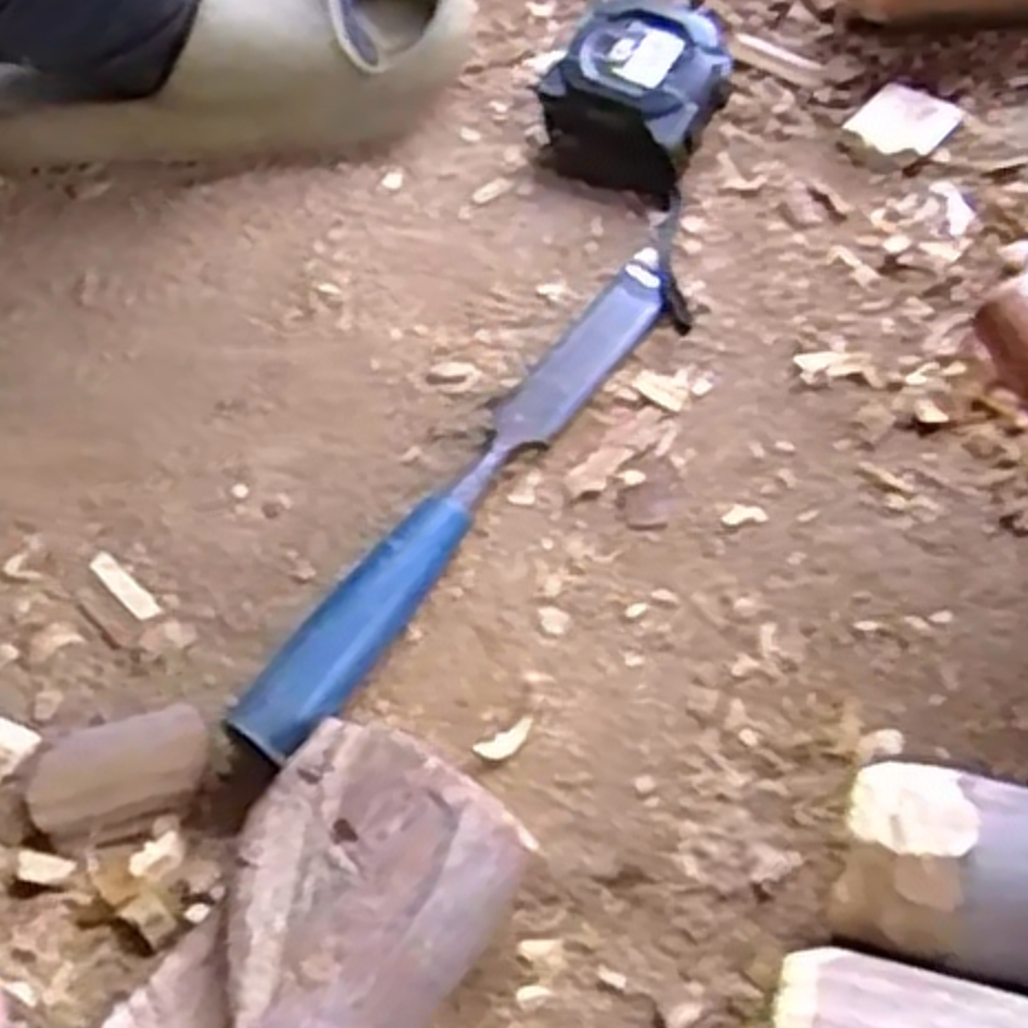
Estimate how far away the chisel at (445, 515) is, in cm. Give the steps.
Edges: (665, 266), (253, 745)
Physical size ≈ 21.7 cm
Apparent size = √((665 − 253)² + (745 − 266)²) = 632 px
Focal length ≈ 1470 px
Distance = focal length × physical size / apparent size = 1470 × 21.7 / 632 = 50.5 cm
